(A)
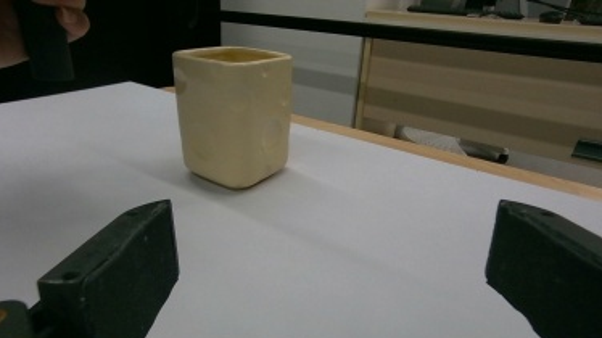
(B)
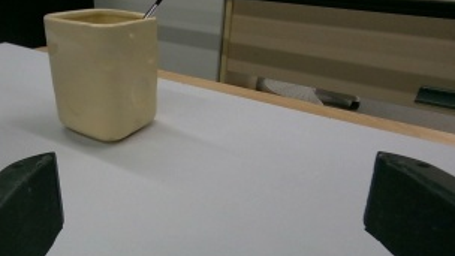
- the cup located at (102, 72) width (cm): 9.9
